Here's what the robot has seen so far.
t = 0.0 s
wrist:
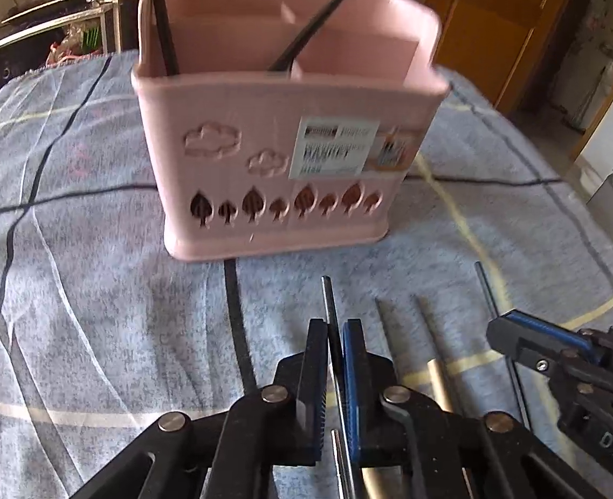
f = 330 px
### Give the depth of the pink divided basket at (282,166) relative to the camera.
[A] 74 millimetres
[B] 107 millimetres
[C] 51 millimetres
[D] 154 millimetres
[D]

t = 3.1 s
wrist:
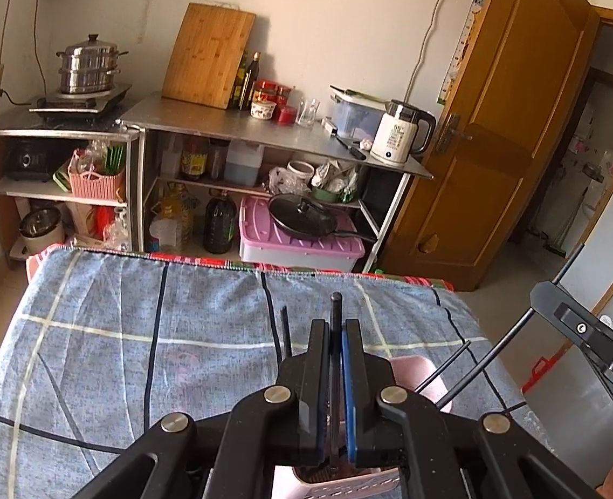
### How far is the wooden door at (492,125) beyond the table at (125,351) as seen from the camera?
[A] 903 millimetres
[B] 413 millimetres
[A]

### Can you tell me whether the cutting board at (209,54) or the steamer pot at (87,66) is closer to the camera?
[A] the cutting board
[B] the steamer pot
[B]

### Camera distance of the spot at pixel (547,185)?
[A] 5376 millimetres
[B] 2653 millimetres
[B]

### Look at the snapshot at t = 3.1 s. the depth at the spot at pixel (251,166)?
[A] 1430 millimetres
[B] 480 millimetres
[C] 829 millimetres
[A]

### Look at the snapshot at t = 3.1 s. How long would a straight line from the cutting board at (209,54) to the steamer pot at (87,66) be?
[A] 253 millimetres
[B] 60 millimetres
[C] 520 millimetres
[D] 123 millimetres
[C]

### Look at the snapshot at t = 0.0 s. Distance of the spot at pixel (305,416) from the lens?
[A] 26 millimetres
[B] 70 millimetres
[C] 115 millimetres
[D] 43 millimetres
[B]

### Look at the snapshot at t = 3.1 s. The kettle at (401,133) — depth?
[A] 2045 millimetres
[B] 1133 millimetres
[B]

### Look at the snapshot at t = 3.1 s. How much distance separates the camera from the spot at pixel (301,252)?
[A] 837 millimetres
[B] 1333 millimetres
[B]

